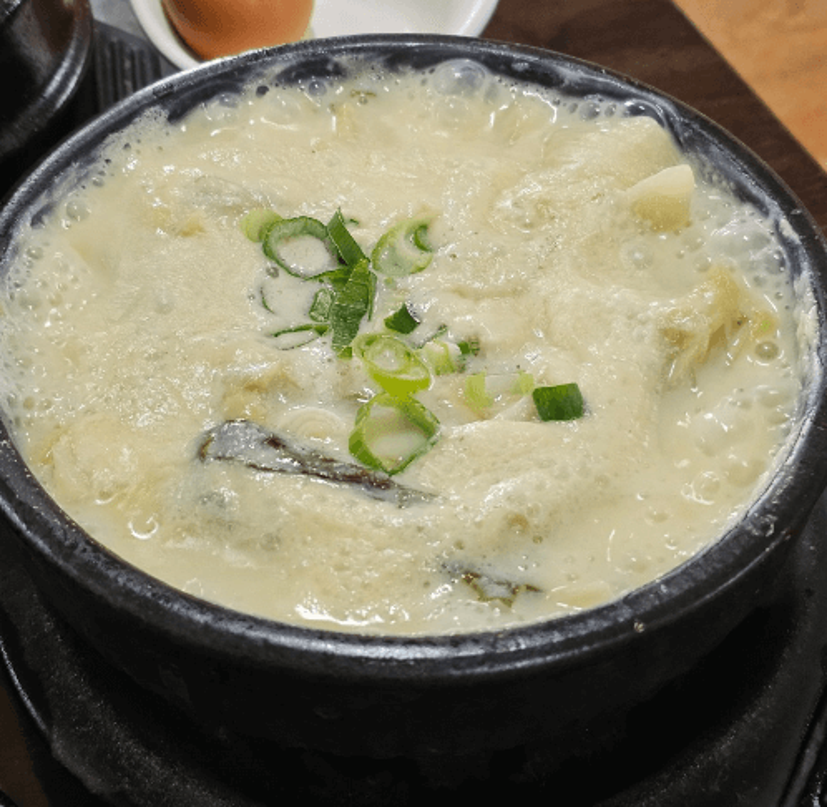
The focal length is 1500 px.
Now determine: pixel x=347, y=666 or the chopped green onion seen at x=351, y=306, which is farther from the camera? chopped green onion seen at x=351, y=306
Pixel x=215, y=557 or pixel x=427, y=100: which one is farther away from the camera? pixel x=427, y=100
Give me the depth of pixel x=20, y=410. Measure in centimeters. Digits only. 25.5
